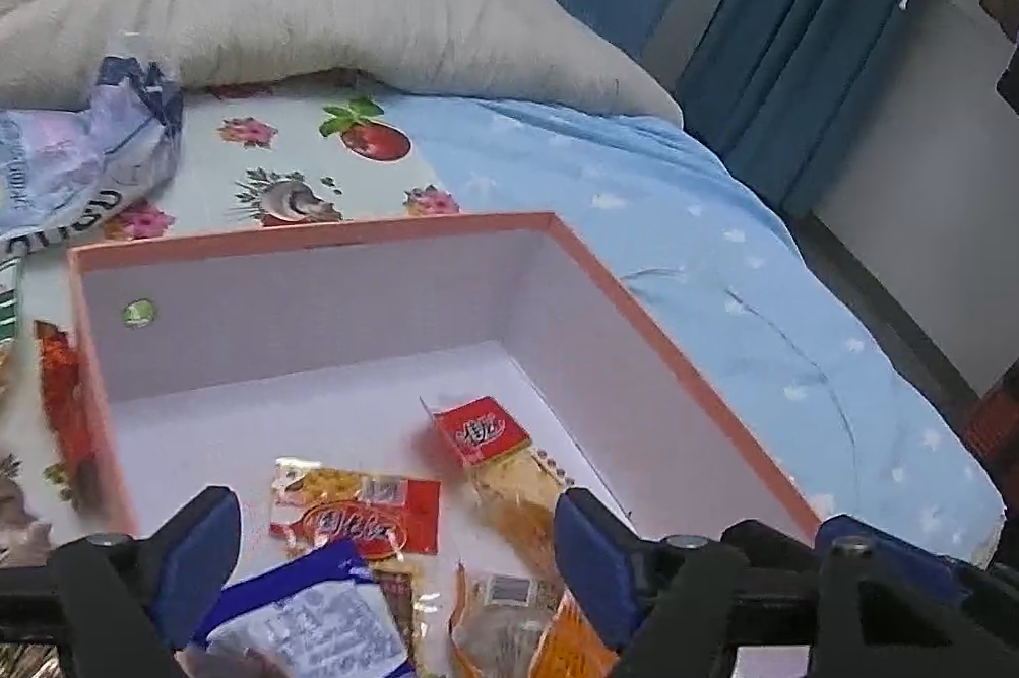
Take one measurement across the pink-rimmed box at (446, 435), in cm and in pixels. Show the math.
Actual size ~ 20.4 cm
Edges: (432, 217), (455, 560)
Size in the image = sqrt((455 - 432)**2 + (560 - 217)**2) = 344 px
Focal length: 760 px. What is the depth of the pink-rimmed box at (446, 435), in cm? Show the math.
Distance = focal length * actual size / size in the image = 760 * 20.4 / 344 = 45.1 cm
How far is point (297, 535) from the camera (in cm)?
39.8
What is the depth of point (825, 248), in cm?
219.6
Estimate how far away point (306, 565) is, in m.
0.36
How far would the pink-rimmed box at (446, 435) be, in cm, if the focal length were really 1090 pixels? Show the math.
Distance = focal length * actual size / size in the image = 1090 * 20.4 / 344 = 64.6 cm
